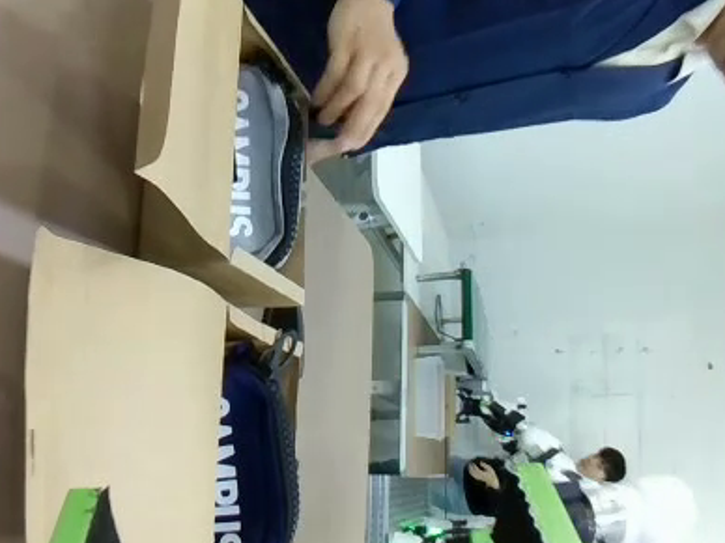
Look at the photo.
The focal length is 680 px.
Prompt: From this vantage point, how far off is pixel (x=402, y=150)?
Response: 180.4 centimeters

Prompt: Who is nearer to the camera, pixel (x=525, y=288) or pixel (x=90, y=10)?
Response: Pixel (x=90, y=10)

Prompt: Given pixel (x=288, y=338) and pixel (x=331, y=361), return the one closer to the camera.
Response: Pixel (x=288, y=338)

Prompt: Quick one: depth of pixel (x=88, y=288)?
Response: 35.1 centimeters

